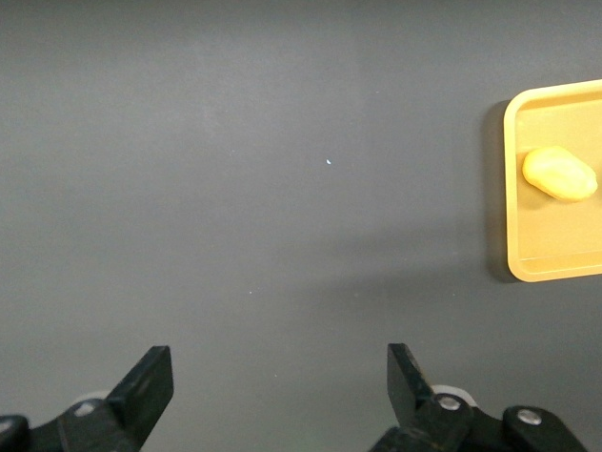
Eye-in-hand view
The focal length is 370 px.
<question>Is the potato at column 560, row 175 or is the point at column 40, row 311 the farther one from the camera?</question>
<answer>the point at column 40, row 311</answer>
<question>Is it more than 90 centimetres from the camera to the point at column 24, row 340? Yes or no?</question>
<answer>no</answer>
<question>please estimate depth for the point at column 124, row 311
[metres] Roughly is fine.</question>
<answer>0.57 metres</answer>
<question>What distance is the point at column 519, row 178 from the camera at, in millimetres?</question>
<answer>519 millimetres</answer>
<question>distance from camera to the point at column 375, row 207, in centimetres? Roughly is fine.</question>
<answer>54 centimetres</answer>
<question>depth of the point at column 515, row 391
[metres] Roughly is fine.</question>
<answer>0.59 metres</answer>
